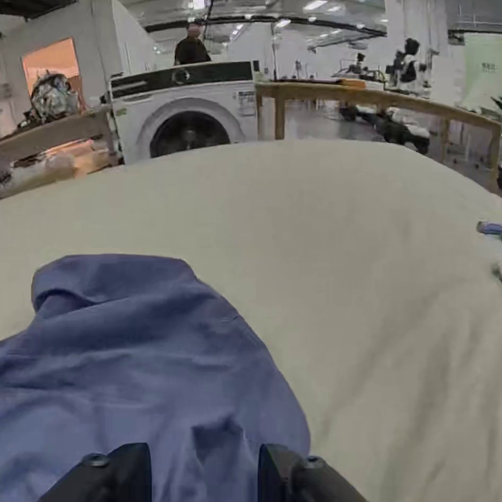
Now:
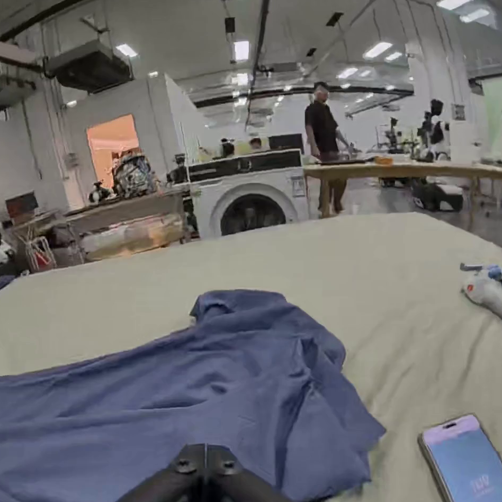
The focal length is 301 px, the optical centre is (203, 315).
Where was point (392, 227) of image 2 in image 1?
[375, 159]
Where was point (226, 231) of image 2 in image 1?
[156, 155]
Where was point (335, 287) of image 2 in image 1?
[295, 243]
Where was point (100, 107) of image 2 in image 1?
[37, 32]
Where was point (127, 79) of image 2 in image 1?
[69, 2]
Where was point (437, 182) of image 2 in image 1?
[404, 121]
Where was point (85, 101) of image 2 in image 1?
[21, 27]
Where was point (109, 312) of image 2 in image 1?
out of view
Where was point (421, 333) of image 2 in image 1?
[457, 361]
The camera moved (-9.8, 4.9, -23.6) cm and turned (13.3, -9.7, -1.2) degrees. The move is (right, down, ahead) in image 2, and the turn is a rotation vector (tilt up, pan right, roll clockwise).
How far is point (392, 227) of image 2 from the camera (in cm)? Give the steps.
Same point in image 1: (375, 159)
Lens distortion: too large to triangulate
Estimated depth ≈ 82.0 cm
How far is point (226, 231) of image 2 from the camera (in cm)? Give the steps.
Same point in image 1: (156, 155)
Lens distortion: too large to triangulate
Estimated depth ≈ 158.7 cm
